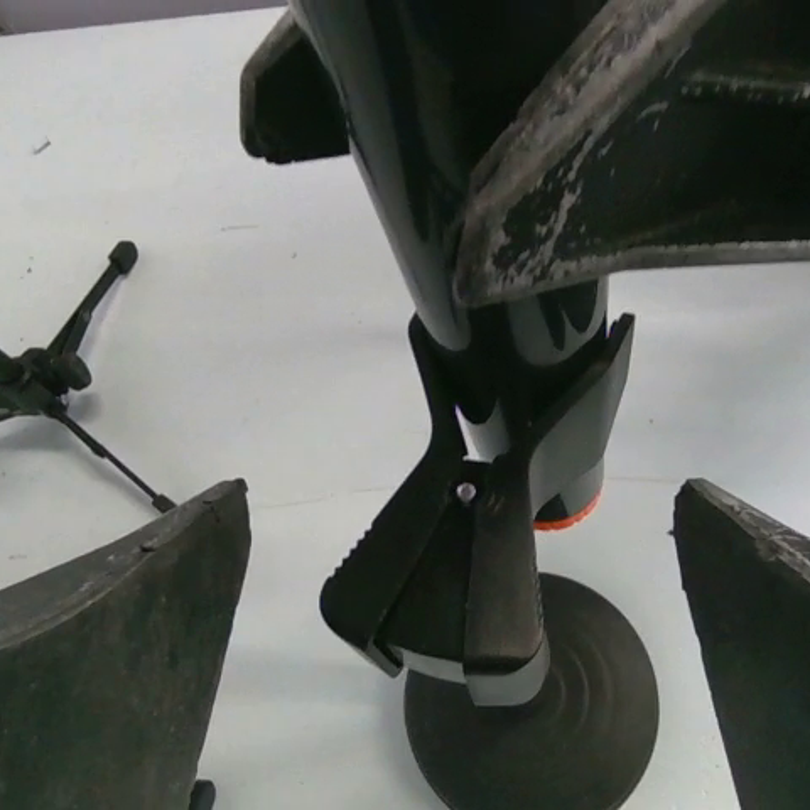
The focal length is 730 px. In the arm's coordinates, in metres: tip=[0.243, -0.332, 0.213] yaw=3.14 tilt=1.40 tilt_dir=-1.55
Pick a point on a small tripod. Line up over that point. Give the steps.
Small tripod: pixel (36, 378)
Going straight down, the gripper lands at: (462, 498)
Error right in the picture ≈ -0.262 m
Error up in the picture ≈ 0.154 m
Picture right, in the arm's axes = (cos(yaw), sin(yaw)) = (cos(3.14), sin(3.14)) = (-1.000, 0.002)
Picture up, in the arm's axes = (-sin(yaw), cos(yaw)) = (-0.002, -1.000)
Move = error right × picture right + error up × picture up = -0.262 × (-1.000, 0.002) + 0.154 × (-0.002, -1.000) = (0.262, -0.155) m
New position = tip + move = (0.243, -0.332) + (0.262, -0.155) = (0.505, -0.487) m
Length of the move = √(0.262² + (-0.155)²) = 0.304 m
Already lined up (within 0.02 m)? 0.304 ≥ 0.02, so no
